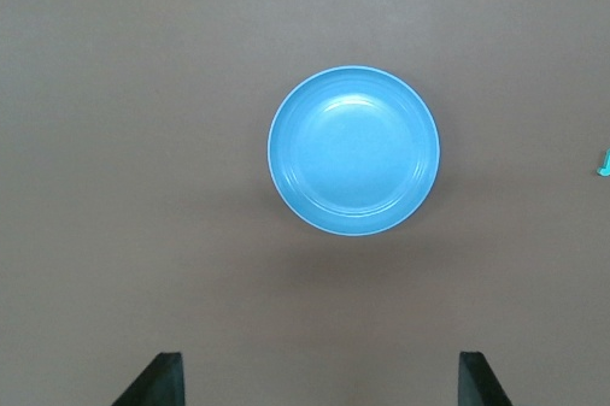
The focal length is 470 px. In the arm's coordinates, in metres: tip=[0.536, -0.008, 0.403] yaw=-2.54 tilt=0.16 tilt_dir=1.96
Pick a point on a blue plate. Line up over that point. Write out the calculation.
Blue plate: pixel (352, 139)
Going straight down, the gripper lands at: (354, 157)
Gap right in the image ≈ -0.002 m
Gap up in the image ≈ 0.021 m
Image right, in the arm's axes = (cos(yaw), sin(yaw)) = (cos(-2.54), sin(-2.54)) = (-0.824, -0.566)
Image up, in the arm's axes = (-sin(yaw), cos(yaw)) = (0.566, -0.824)
Move = gap right · image right + gap up · image up = -0.002 · (-0.824, -0.566) + 0.021 · (0.566, -0.824) = (0.014, -0.016) m
Target = tip + move = (0.536, -0.008) + (0.014, -0.016) = (0.550, -0.024) m
Length of the move = √(0.014² + (-0.016)²) = 0.021 m
Already lined up (within 0.02 m)? 0.021 ≥ 0.02, so no
